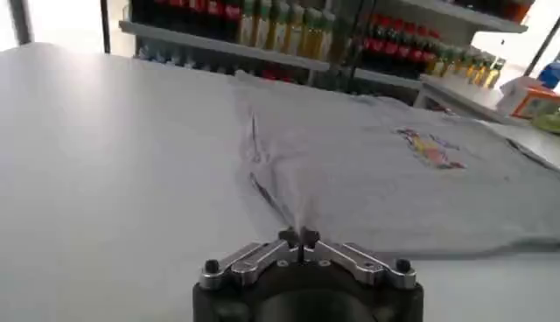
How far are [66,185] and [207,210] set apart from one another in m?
0.111

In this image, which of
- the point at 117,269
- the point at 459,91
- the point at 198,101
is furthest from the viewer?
the point at 459,91

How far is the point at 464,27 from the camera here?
1.742 meters

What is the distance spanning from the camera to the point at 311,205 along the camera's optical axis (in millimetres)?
269

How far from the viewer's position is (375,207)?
11.57 inches

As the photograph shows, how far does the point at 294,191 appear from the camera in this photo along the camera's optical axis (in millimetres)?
279

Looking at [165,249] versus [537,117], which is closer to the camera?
[165,249]

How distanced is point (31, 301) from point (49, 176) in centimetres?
11.5

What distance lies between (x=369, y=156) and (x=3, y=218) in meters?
0.372

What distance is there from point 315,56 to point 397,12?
663 millimetres

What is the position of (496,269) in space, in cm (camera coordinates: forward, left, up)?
(25.8, -19.4, -9.4)

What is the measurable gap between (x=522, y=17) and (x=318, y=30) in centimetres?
108.8

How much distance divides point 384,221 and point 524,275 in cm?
13.1

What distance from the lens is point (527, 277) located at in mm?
257

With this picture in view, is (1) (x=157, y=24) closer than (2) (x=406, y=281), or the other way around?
(2) (x=406, y=281)

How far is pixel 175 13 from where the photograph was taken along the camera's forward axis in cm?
115.9

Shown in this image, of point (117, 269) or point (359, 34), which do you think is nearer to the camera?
point (117, 269)

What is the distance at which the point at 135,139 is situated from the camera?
0.306 m

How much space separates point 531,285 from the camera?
0.821 feet

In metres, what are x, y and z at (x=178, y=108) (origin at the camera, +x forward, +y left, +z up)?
(0.397, 0.140, 0.078)

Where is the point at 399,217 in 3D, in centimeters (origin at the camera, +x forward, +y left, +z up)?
(28.8, -11.9, -5.3)

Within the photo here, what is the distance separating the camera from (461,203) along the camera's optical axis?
1.122ft

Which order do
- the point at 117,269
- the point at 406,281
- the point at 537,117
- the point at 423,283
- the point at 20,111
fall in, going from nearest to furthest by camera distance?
the point at 406,281
the point at 117,269
the point at 423,283
the point at 20,111
the point at 537,117
